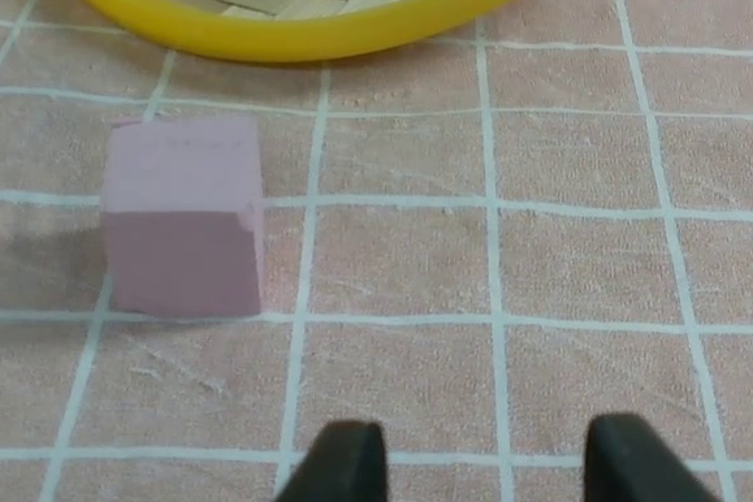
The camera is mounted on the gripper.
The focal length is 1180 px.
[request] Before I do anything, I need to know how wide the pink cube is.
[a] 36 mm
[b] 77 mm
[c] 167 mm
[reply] a
